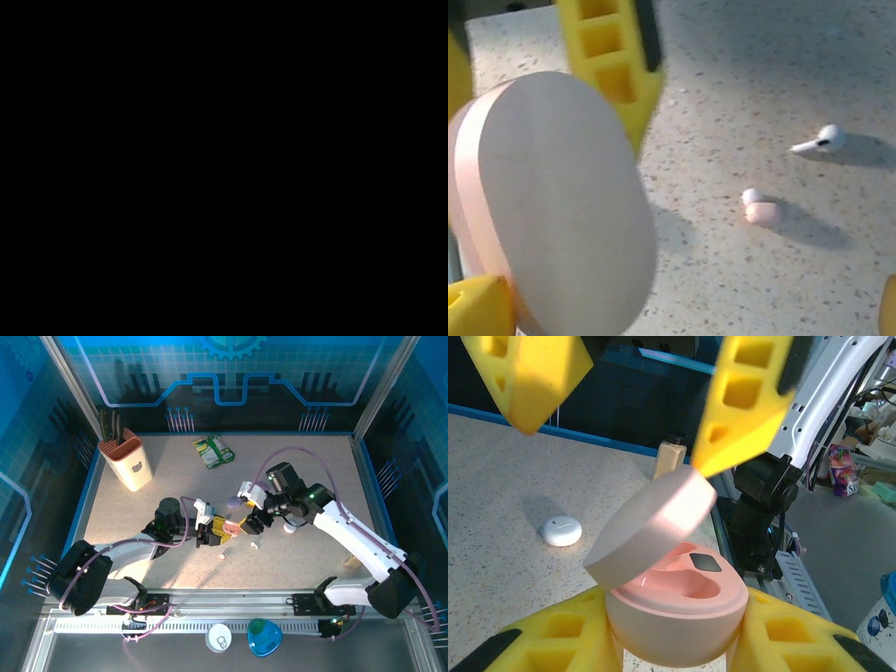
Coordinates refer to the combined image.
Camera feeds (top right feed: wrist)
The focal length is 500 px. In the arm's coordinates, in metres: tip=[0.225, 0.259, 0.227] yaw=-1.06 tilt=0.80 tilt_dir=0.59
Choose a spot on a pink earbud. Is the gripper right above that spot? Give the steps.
Pink earbud: at (760, 212)
Where the gripper would land: (727, 295)
Offset right in the image ~ 0.021 m
Offset up in the image ~ 0.047 m
Image right, in the arm's axes = (cos(yaw), sin(yaw)) = (cos(-1.06), sin(-1.06)) = (0.489, -0.872)
Image up, in the arm's axes = (-sin(yaw), cos(yaw)) = (0.872, 0.489)
Move = offset right * image right + offset up * image up = 0.021 * (0.489, -0.872) + 0.047 * (0.872, 0.489) = (0.051, 0.005) m
Goal = tip + move = (0.225, 0.259) + (0.051, 0.005) = (0.276, 0.264) m
Distance to move = sqrt(0.051**2 + 0.005**2) = 0.051 m
Lined up (within 0.02 m)? 0.051 >= 0.02, so no
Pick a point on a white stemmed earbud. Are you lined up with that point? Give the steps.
White stemmed earbud: at (817, 143)
Where the gripper would land: (727, 295)
Offset right in the image ~ 0.057 m
Offset up in the image ~ 0.088 m
Image right, in the arm's axes = (cos(yaw), sin(yaw)) = (cos(-1.06), sin(-1.06)) = (0.489, -0.872)
Image up, in the arm's axes = (-sin(yaw), cos(yaw)) = (0.872, 0.489)
Move = offset right * image right + offset up * image up = 0.057 * (0.489, -0.872) + 0.088 * (0.872, 0.489) = (0.105, -0.007) m
Goal = tip + move = (0.225, 0.259) + (0.105, -0.007) = (0.330, 0.252) m
Distance to move = sqrt(0.105**2 + (-0.007)**2) = 0.105 m
Lined up (within 0.02 m)? 0.105 >= 0.02, so no
